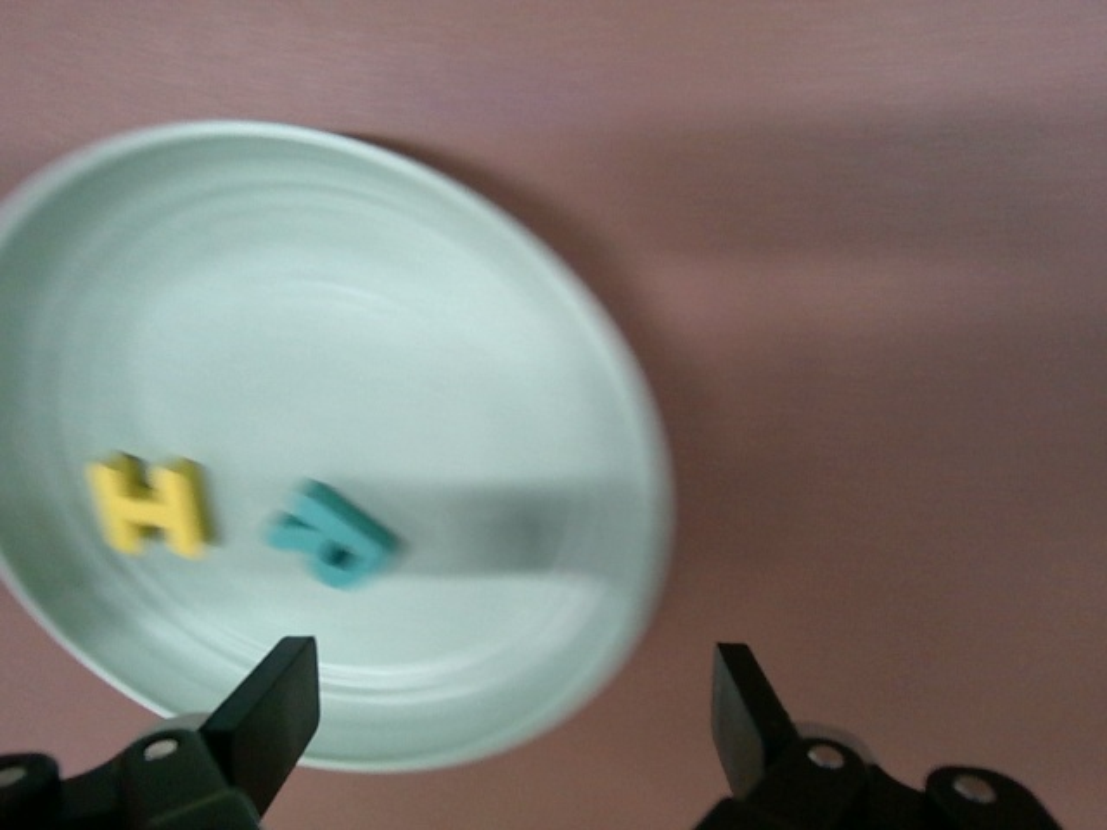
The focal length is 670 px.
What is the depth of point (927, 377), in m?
0.185
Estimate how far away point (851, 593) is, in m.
0.215
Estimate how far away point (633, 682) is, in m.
0.235
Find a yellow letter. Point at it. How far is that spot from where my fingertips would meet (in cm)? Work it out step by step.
Where the fingertips would meet: pixel (516, 675), depth ≈ 16.4 cm
Yellow letter: pixel (132, 509), depth ≈ 20.7 cm
Ahead = object depth − fingertip depth = 20.7 − 16.4 = 4.3 cm
Right of the fingertips ≈ -12.2 cm
Down from the fingertips ≈ -3.5 cm
Distance = √(ahead² + right² + down²) = √(4.3² + (-12.2)² + (-3.5)²) = 13.4 cm
